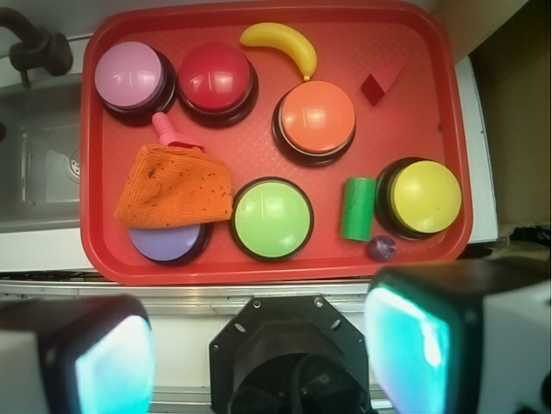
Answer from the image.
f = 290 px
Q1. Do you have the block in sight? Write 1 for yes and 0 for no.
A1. 1

